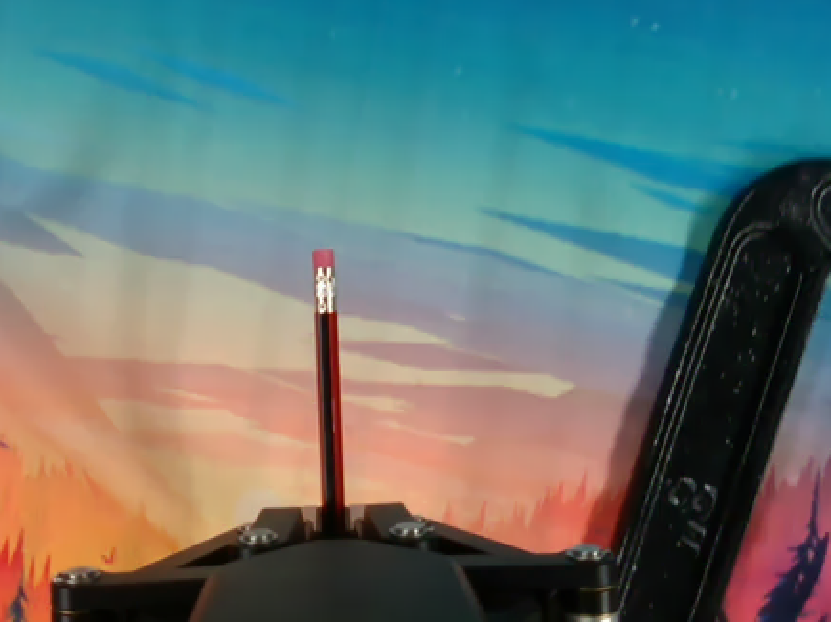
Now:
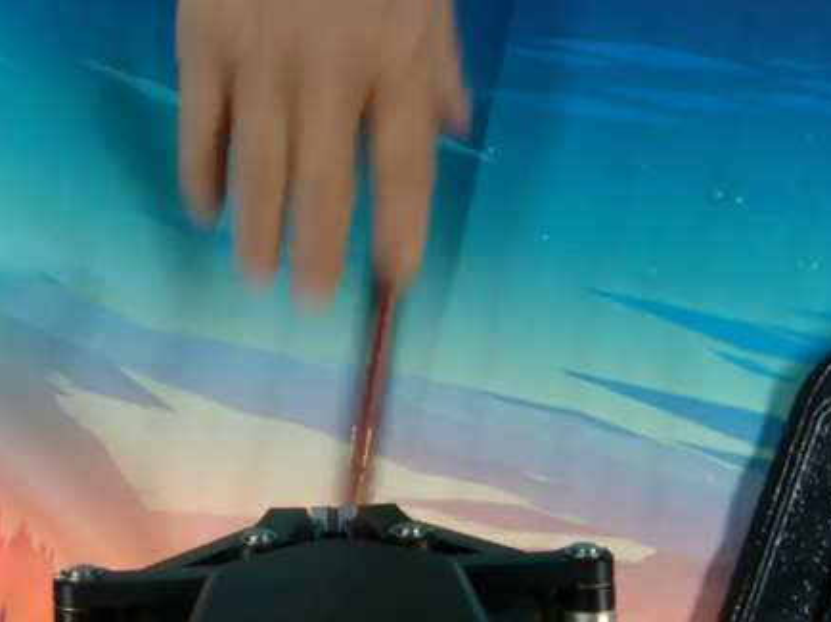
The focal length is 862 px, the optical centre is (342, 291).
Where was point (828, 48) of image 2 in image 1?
out of view
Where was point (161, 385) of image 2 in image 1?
[70, 233]
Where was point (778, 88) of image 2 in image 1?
out of view
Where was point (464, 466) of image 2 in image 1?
[381, 307]
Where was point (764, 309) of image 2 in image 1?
[682, 140]
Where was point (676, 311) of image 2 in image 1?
[592, 144]
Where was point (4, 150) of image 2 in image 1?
out of view
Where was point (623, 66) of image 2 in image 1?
out of view
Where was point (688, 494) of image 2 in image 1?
[607, 329]
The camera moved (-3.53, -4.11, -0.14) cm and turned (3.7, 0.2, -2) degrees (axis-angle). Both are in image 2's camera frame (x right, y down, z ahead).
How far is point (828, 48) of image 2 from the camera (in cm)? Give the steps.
In image 1: out of view, so can't triangulate
Depth by eye: about 35.5 cm
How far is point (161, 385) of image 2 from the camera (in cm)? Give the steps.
In image 1: (70, 233)
Lens distortion: small
Corrected for the turn = (70, 233) rotated by (-3.7, -0.2, 2) degrees = (69, 279)
Parallax in y = 279 - 385 = -106 px
Pixels from centre = 279 - 291 = -12 px
Depth = (focal length * move down - pixels from centre * move ahead) / parallax = (862 * (-4.11) - (-12) * (-0.14)) / (-106) = (-3542.82 - 1.68) / (-106) = -3544.5 / (-106) = 33.4 cm
